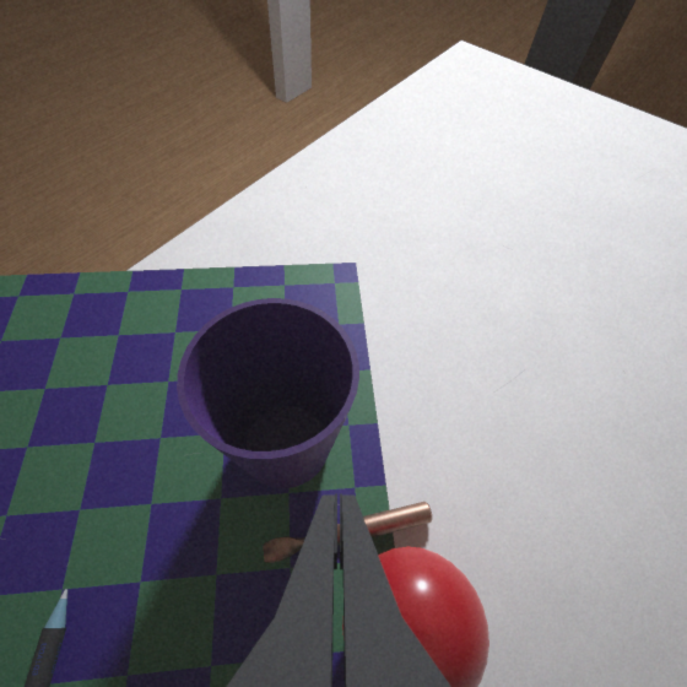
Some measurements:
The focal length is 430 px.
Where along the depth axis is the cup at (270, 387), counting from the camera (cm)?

26.5 cm

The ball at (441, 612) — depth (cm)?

17.5 cm

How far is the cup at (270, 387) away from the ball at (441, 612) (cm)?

14.9 cm

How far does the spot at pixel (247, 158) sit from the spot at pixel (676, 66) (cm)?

215.6 cm

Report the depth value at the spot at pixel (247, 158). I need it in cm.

157.5 cm

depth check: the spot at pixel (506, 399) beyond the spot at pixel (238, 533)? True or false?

true

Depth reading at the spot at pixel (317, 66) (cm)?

194.2 cm

